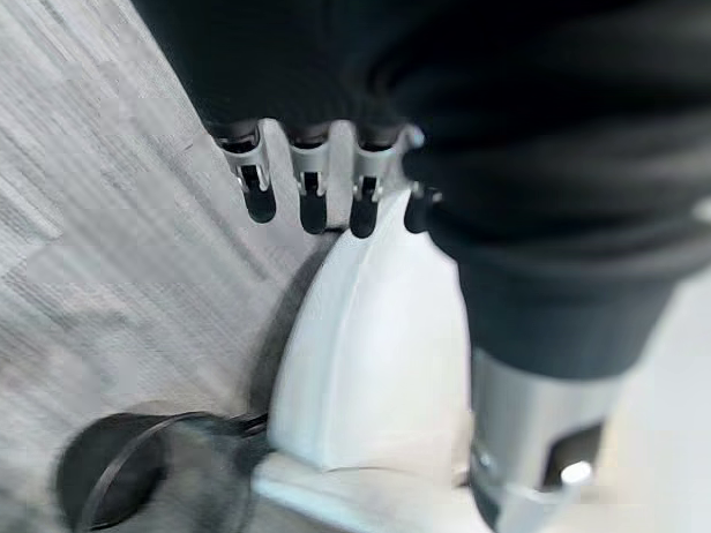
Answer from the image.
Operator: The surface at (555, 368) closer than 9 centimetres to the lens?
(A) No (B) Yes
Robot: (B) Yes
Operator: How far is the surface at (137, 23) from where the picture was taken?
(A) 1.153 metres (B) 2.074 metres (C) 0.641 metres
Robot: (C) 0.641 metres
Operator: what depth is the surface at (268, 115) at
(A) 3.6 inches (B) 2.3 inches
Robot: (A) 3.6 inches
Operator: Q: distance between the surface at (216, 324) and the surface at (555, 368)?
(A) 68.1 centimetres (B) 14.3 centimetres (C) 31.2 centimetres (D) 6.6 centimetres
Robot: (A) 68.1 centimetres
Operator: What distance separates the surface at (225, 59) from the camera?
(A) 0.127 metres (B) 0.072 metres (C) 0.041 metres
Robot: (B) 0.072 metres
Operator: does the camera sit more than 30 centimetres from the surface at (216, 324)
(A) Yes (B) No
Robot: (A) Yes
